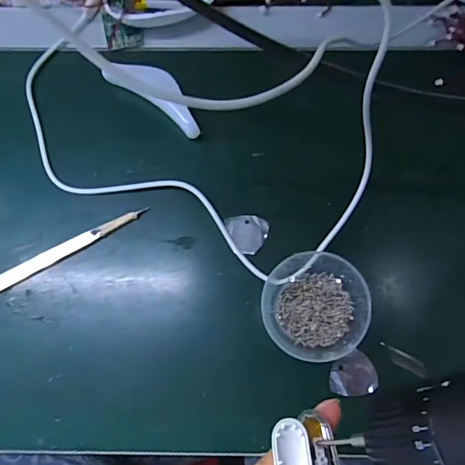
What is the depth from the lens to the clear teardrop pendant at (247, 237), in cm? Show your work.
Edges: (225, 226), (269, 226)
Real size across the line of sight ≈ 3.2 cm
Size in the image = 269 - 225 = 44 px
Focal length ≈ 450 px
Distance from the camera = focal length · real size / size in the image = 450 · 3.2 / 44 = 32.7 cm
